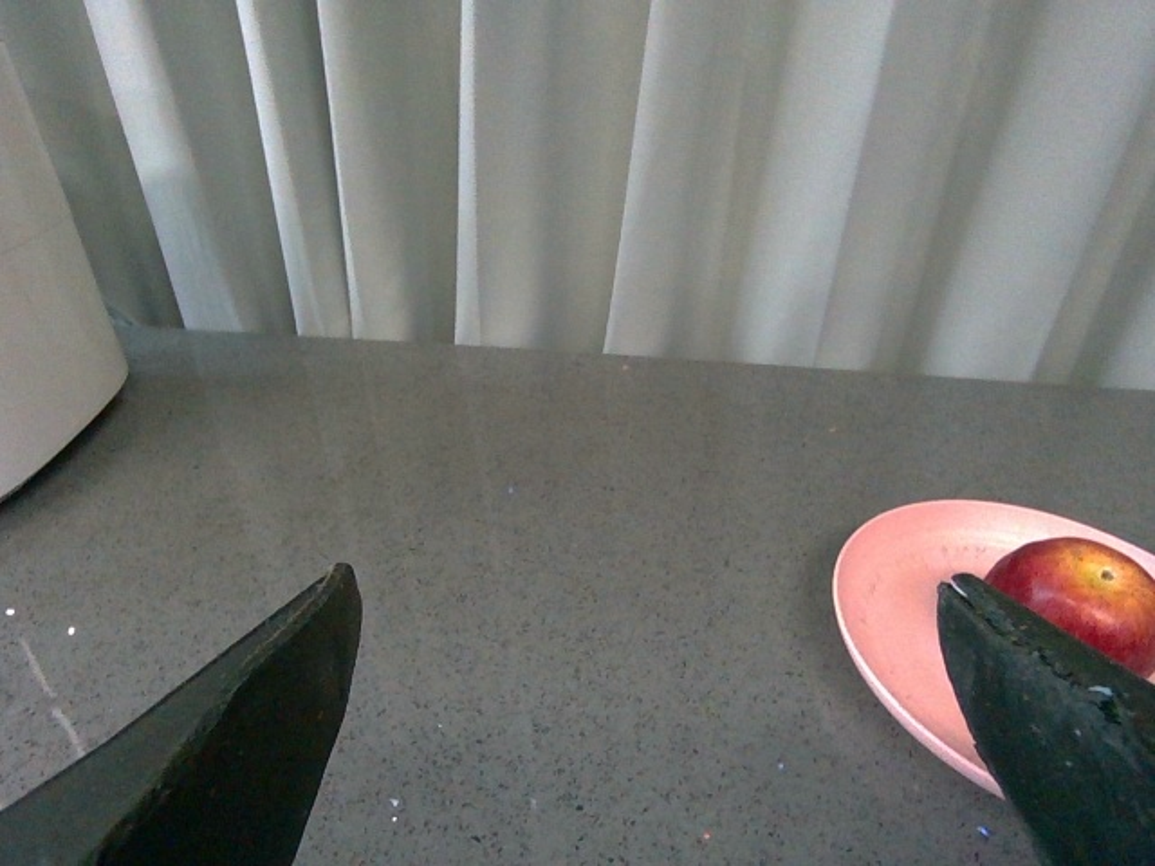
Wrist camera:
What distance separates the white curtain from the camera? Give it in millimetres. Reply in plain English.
I'd say 614 mm.
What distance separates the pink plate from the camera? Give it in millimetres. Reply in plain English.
450 mm or so.
